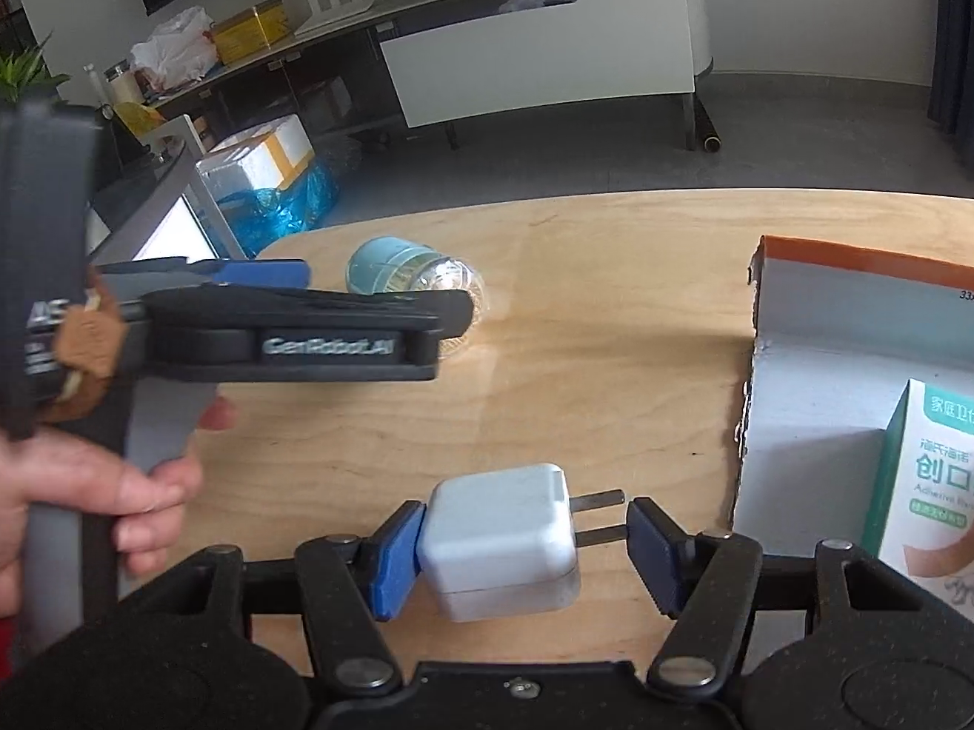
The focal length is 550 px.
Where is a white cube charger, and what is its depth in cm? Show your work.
Position in the image: (494, 551)
Opposite edges: (417, 554), (574, 533)
Size in pixels = √((574 − 417)² + (554 − 533)²) = 158 px
Actual size ≈ 3.4 cm
Depth = focal length × actual size ÷ size in pixels = 550 × 3.4 ÷ 158 = 11.8 cm
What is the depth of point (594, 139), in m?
1.206
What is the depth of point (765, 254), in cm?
19.3
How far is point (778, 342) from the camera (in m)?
0.213
